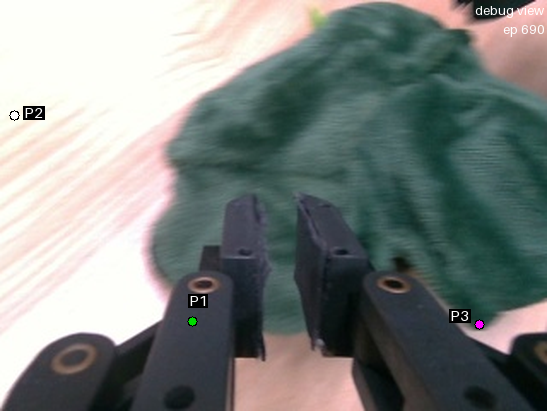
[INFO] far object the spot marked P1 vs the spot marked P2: the spot marked P2
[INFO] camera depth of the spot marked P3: 0.174 m
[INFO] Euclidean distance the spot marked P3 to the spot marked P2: 0.246 m
